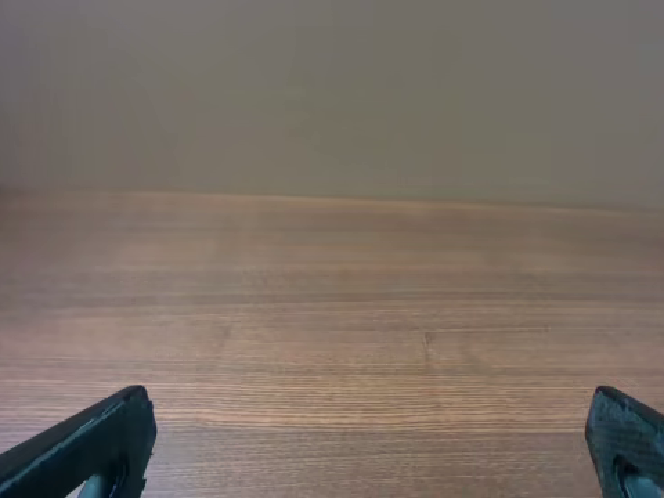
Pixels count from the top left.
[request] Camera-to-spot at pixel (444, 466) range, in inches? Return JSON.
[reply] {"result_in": 10.6}
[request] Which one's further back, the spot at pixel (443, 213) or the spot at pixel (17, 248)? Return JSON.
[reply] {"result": "spot at pixel (443, 213)"}
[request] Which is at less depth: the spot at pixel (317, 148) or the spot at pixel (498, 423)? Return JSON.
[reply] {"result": "spot at pixel (498, 423)"}
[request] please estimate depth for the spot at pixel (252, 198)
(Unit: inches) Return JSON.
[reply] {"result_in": 24.3}
